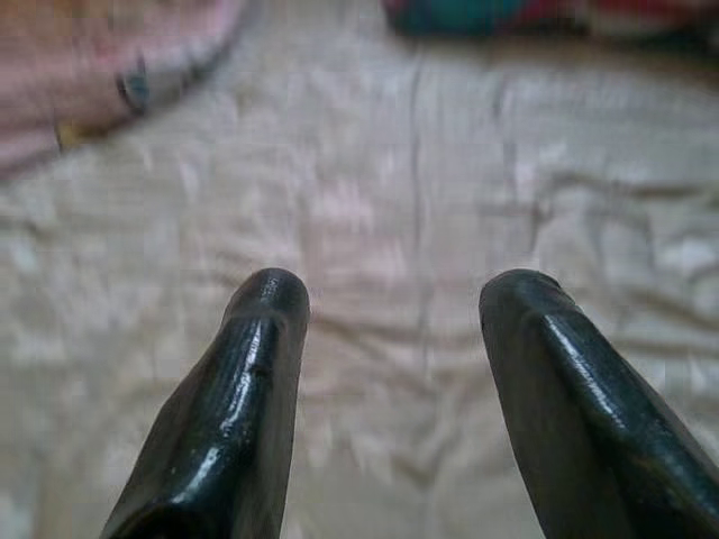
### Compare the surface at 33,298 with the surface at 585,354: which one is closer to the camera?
the surface at 585,354

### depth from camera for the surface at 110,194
about 54.1 centimetres

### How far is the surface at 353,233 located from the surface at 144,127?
about 36.0 centimetres

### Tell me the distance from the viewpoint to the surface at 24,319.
about 41.4 centimetres

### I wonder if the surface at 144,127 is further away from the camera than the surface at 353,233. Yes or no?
yes

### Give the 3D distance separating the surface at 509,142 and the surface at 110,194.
about 53.8 centimetres

